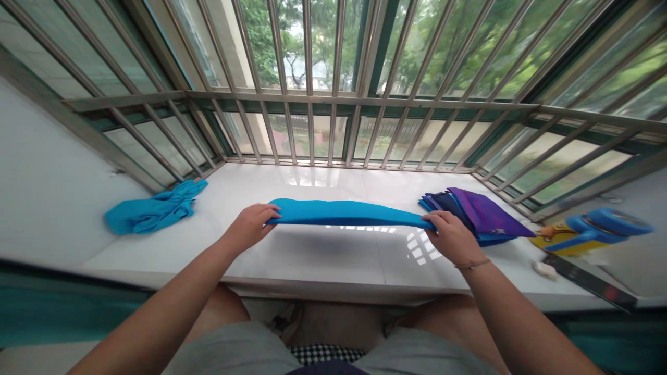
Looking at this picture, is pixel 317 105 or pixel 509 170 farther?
pixel 509 170

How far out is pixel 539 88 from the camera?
636 millimetres

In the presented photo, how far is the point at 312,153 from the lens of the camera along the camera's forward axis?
87.1 cm

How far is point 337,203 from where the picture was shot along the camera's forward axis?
0.520 m

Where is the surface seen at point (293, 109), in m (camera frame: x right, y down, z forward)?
(-0.156, -0.423, 0.709)

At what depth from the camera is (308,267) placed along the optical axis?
0.458 meters

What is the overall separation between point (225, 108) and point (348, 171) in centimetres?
74.7

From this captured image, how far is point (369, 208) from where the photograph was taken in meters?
0.484

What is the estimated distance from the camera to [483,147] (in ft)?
2.753

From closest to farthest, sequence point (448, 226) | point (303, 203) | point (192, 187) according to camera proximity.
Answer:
1. point (448, 226)
2. point (303, 203)
3. point (192, 187)

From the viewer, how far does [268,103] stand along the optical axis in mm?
683

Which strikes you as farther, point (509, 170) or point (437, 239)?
point (509, 170)

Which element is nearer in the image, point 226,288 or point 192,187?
point 226,288

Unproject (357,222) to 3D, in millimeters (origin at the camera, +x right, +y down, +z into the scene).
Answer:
(77, 144, 435)

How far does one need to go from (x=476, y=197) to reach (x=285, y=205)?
678 millimetres

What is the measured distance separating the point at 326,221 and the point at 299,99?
0.609m

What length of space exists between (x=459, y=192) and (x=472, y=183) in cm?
40.0

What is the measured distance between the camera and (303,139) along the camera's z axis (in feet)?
18.270

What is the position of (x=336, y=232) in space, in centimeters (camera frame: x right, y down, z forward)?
(2.7, 22.6, 55.1)

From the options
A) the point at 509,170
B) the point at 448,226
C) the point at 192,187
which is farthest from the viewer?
the point at 509,170

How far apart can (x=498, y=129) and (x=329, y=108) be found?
2.686ft

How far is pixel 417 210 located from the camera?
958 mm

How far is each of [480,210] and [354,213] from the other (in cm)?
44.7
